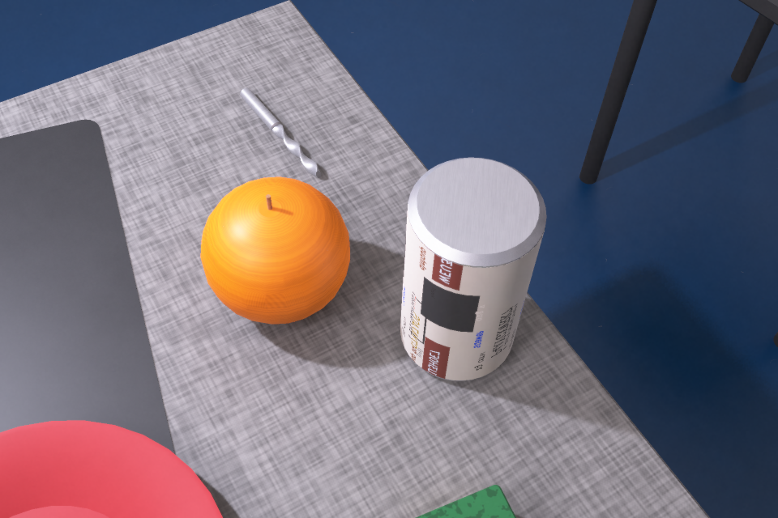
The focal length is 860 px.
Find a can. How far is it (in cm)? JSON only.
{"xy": [468, 265], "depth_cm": 39.2}
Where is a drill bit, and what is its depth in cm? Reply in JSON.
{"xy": [279, 130], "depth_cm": 58.9}
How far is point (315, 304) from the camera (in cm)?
47.5
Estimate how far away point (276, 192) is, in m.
0.468
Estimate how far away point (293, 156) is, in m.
0.584
